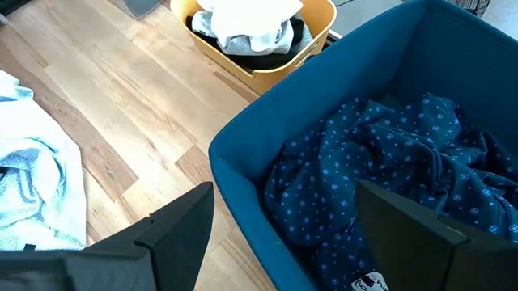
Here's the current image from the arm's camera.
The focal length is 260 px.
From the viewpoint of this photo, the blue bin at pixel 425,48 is 287 millimeters away.
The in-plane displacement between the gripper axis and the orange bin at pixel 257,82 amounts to 20 millimeters left and 15 millimeters up.
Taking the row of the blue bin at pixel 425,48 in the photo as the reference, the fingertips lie below it.
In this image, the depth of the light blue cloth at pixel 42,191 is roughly 288 millimeters.
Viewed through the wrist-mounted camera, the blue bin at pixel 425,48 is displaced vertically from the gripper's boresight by 56 millimeters up.
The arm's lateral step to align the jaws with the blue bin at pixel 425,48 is 166 millimeters right.
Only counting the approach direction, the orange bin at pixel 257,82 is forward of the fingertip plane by 254 millimeters.
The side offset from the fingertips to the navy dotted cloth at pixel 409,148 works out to 104 millimeters right.
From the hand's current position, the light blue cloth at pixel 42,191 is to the left.
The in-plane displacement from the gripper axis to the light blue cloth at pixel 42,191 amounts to 259 millimeters left and 92 millimeters down.
